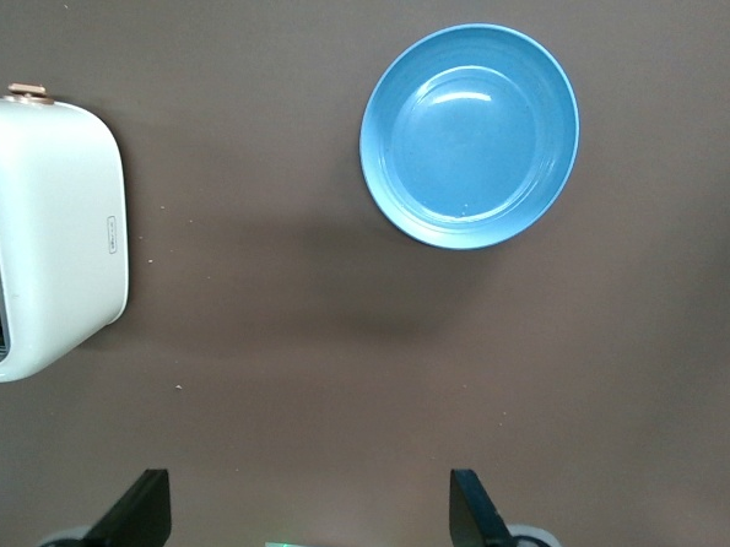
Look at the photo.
Which way, right or left, should the toaster be pushed, as seen from the camera, to bring it to the middle of the picture?
A) left
B) right
B

Would you agree or disagree with calling it a mistake to say the toaster is right of the gripper from the camera's view?
A) disagree
B) agree
B

